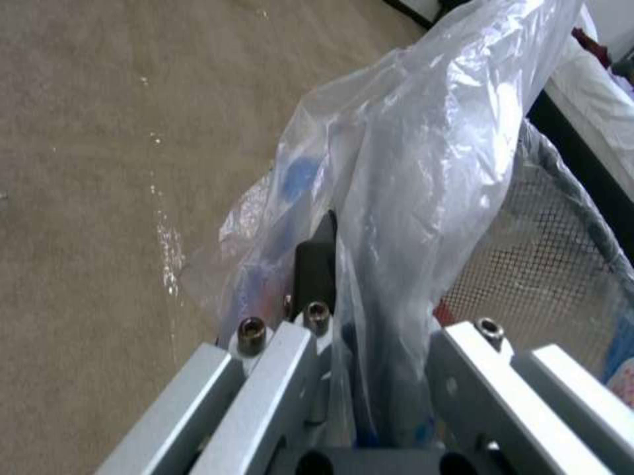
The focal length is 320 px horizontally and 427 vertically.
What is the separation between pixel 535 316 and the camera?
19.3 cm

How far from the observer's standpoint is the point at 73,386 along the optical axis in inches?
16.16

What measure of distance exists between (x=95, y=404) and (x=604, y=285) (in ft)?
1.72

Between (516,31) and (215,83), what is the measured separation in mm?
835

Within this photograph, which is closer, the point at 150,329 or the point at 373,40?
the point at 150,329

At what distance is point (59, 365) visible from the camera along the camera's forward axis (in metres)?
0.41

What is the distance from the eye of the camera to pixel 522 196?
18.1 cm

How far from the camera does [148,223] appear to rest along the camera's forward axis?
563 mm

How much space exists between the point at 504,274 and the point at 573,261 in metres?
0.03

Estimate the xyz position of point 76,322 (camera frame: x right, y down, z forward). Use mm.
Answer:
(-332, 92, 443)

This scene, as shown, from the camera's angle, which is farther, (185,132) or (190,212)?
(185,132)

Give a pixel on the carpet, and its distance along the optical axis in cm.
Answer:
[100,164], 56.6 cm

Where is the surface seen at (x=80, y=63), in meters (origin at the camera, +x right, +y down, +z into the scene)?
(-0.475, -0.258, 0.645)

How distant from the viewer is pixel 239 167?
743mm

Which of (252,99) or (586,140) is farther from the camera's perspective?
(586,140)

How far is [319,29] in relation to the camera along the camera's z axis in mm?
1373

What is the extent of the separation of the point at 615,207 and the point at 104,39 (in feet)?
7.22

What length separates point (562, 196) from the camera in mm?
176
